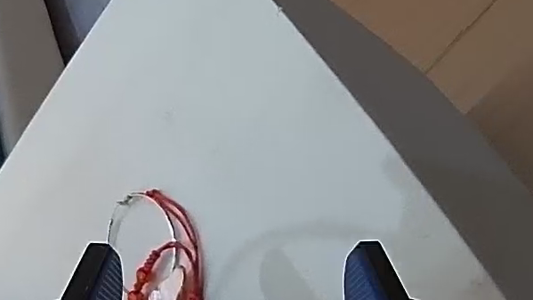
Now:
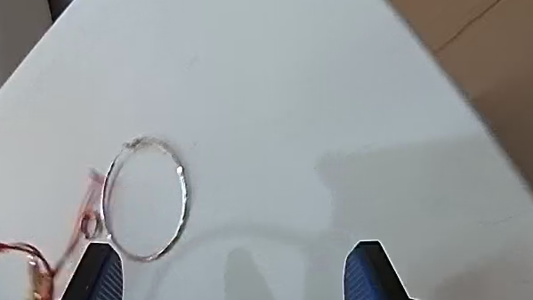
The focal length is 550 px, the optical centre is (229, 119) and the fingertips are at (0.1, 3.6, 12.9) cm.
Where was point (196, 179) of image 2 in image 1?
[202, 221]
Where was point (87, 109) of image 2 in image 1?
[92, 162]
